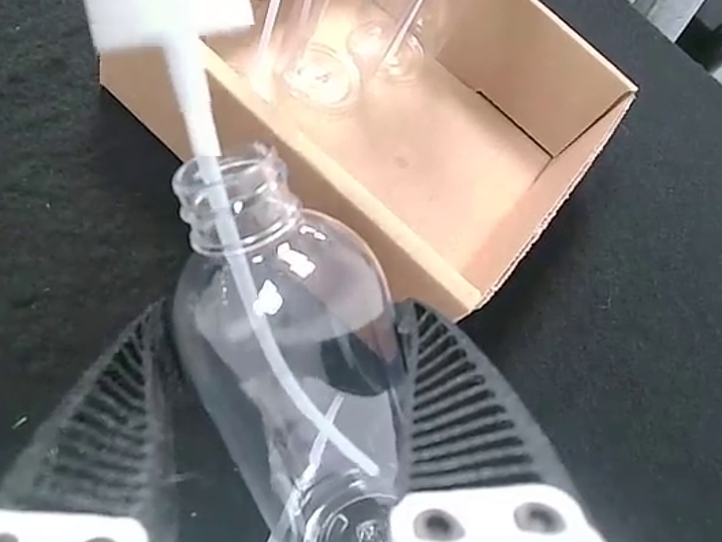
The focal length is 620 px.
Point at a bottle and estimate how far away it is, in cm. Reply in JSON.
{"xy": [323, 304], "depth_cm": 11.3}
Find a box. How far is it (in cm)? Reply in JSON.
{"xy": [450, 167], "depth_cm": 27.0}
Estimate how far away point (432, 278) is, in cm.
17.9
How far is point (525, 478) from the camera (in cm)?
8.6
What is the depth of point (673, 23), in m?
0.53
